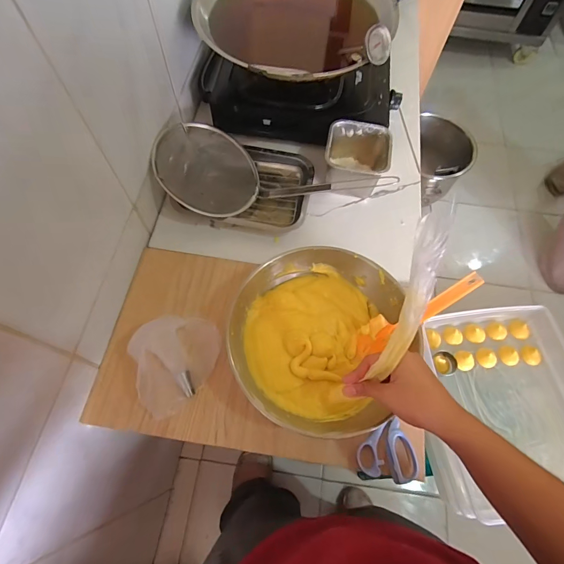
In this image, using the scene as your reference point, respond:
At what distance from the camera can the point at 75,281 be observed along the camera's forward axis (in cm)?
43.6

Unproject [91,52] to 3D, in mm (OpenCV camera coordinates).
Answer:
(-223, -268, 399)

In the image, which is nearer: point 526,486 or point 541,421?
point 526,486

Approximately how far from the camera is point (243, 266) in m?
0.617

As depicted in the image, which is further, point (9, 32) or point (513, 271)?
point (513, 271)

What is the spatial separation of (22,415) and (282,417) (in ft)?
0.972

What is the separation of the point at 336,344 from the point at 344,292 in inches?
3.56

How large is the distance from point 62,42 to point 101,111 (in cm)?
8.5

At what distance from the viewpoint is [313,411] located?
1.544 ft

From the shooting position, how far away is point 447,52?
1.862 meters

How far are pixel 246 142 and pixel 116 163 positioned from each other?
0.899ft

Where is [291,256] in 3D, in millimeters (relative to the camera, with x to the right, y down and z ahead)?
(15, -40, 531)

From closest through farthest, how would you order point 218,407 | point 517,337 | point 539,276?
point 218,407 → point 517,337 → point 539,276

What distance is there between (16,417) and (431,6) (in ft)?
4.564

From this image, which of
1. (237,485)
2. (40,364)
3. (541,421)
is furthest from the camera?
(237,485)

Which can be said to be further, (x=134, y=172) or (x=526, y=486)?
(x=134, y=172)

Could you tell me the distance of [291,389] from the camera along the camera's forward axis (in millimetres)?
480

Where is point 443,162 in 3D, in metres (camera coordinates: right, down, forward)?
(0.657, -0.486, 1.387)

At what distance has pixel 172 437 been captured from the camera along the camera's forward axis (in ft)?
1.618

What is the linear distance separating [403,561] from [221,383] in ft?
1.048

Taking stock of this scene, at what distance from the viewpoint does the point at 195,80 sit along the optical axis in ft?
2.319

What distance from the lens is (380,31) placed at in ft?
1.709

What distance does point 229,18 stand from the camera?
1068 millimetres
